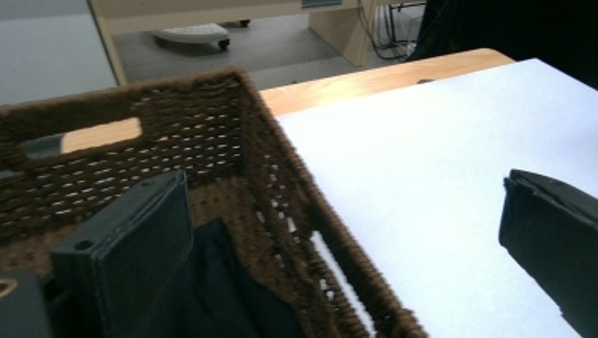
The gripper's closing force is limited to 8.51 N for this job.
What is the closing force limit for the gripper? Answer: 8.51 N
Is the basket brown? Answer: Yes, it is brown.
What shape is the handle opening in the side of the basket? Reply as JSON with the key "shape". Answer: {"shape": "elongated rectangle"}
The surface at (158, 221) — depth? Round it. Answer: Approx. 0.08 meters
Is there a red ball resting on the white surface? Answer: No, there isn't.
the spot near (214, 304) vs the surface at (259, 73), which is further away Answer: The surface at (259, 73)
